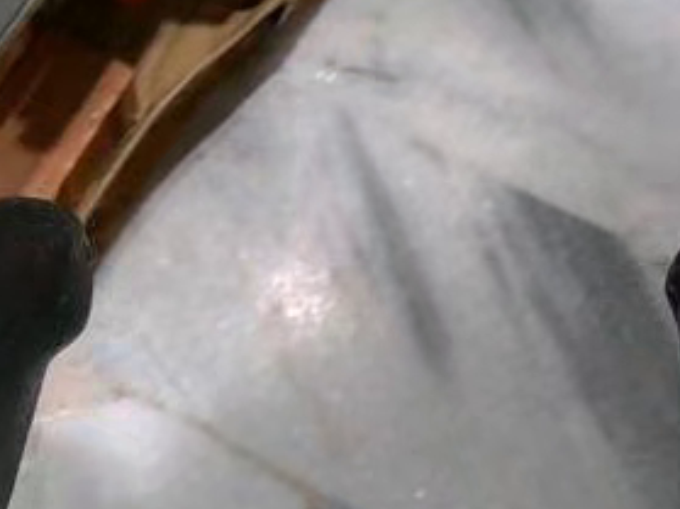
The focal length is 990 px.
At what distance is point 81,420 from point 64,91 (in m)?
0.26

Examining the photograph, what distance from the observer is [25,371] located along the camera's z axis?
0.08 metres

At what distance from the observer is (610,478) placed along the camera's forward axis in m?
0.78

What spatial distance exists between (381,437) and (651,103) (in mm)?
396

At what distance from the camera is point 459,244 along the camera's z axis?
0.83 metres

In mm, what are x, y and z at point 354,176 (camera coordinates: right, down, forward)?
(12, -67, 843)

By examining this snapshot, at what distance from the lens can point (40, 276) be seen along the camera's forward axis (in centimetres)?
8.9

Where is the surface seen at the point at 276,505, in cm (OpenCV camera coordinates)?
(-4.8, 18.7, 74.0)

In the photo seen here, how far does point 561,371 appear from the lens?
804 millimetres

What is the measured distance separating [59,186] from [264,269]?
17.7cm

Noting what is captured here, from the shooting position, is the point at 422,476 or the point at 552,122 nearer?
the point at 422,476

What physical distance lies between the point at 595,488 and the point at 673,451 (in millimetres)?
72

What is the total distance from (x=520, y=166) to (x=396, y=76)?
136 mm

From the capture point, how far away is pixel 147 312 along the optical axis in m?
0.78

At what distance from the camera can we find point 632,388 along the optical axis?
80.5cm

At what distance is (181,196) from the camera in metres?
0.82

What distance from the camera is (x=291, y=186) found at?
83.4 cm

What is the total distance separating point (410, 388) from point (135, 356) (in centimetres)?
21.8

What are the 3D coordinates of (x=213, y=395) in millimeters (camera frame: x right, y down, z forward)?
(-99, 110, 764)
